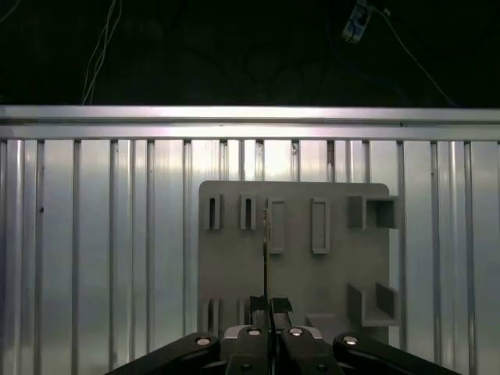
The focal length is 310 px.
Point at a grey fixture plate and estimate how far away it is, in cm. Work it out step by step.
Pixel: (329, 249)
Endpoints: (198, 258), (388, 258)
Span in the image = 388 − 198 = 190 px
Real span ≈ 20.6 cm
Distance from the camera = focal length × real span ÷ span in the image = 310 × 20.6 ÷ 190 = 33.6 cm
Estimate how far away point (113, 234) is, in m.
0.335
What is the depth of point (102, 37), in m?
1.188
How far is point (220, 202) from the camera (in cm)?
33.0
